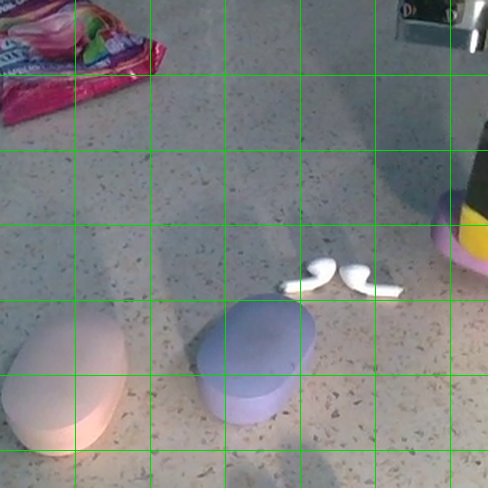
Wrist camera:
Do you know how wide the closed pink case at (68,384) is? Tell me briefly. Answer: My estimate is 4.4 cm.
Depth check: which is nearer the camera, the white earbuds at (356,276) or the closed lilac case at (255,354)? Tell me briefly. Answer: It's the closed lilac case.
